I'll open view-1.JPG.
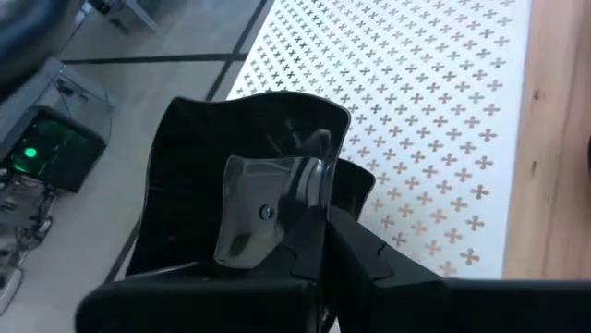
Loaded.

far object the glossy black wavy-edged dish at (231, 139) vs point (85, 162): Point (85, 162).
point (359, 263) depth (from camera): 7cm.
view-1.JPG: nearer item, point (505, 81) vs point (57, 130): Point (505, 81).
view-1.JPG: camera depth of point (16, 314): 200cm.
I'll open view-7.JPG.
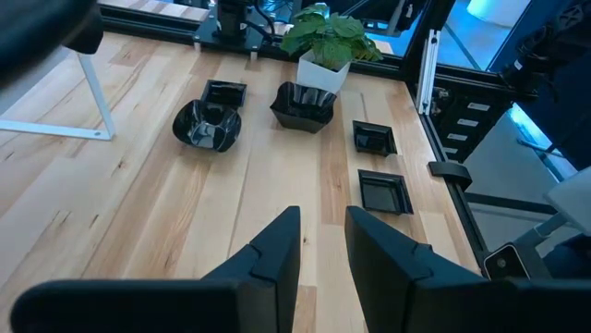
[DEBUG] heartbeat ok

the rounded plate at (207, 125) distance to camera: 40cm.
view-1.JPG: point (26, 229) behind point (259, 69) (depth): 209cm.
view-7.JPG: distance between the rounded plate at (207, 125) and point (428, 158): 33cm.
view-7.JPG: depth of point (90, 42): 20cm.
